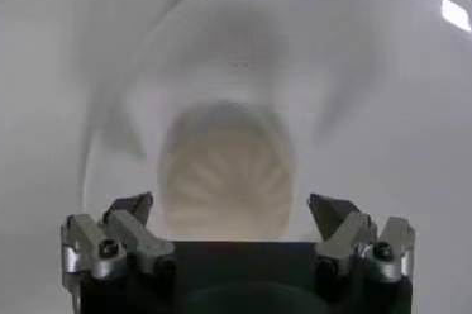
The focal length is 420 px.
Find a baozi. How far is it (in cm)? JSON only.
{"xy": [227, 166], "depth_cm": 26.7}
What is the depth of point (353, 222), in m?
0.175
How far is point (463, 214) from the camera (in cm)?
28.8
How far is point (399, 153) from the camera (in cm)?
28.2
